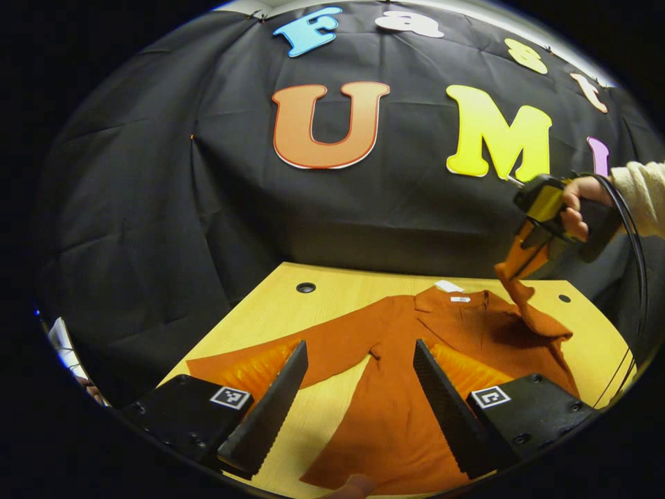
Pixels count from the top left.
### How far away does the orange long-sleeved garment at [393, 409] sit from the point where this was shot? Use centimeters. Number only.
23.6

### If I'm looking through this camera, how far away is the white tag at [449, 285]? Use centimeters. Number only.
56.7

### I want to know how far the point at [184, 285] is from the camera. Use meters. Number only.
0.608

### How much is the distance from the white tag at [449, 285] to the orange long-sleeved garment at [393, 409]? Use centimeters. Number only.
44.3

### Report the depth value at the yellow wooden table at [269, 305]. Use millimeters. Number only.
521

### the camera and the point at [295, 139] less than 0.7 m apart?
Yes.

